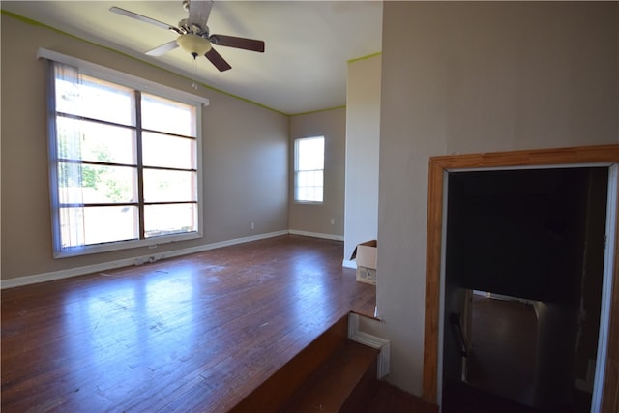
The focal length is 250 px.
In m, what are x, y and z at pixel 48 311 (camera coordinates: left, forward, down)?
(2.20, 2.10, 0.89)

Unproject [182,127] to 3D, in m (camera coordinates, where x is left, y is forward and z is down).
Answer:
(2.07, 4.05, -1.29)

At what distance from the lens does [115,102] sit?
10.8ft

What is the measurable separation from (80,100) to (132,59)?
0.90 m

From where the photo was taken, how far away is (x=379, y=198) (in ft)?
6.32

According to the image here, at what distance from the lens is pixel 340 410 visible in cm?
144

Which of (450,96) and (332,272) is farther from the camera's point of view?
(332,272)

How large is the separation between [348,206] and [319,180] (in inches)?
90.3

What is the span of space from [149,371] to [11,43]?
11.6 feet

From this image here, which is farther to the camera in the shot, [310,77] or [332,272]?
[310,77]

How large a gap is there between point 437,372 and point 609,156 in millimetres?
1614

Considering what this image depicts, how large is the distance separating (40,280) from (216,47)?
11.1ft

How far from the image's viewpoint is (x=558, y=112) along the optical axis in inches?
53.1

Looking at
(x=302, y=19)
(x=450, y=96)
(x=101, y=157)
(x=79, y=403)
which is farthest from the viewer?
(x=101, y=157)

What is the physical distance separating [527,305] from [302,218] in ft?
14.0

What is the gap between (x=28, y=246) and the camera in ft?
8.84

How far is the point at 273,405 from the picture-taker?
137 centimetres

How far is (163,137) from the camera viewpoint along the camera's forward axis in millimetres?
3830

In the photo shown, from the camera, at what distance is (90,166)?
10.2 feet

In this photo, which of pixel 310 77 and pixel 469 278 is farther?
pixel 310 77

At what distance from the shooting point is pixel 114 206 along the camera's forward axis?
3336 mm

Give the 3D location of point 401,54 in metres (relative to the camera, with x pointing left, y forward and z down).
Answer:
(-0.67, 1.80, -1.10)

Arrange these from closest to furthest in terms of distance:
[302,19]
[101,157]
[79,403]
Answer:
1. [79,403]
2. [302,19]
3. [101,157]
